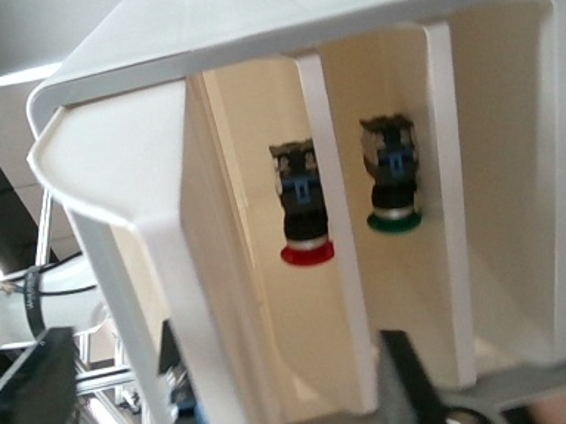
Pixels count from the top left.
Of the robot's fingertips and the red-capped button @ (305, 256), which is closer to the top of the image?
the red-capped button @ (305, 256)
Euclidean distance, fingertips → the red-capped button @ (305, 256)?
8.5 inches
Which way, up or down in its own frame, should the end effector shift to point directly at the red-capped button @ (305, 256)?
down
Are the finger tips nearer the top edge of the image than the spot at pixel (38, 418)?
yes
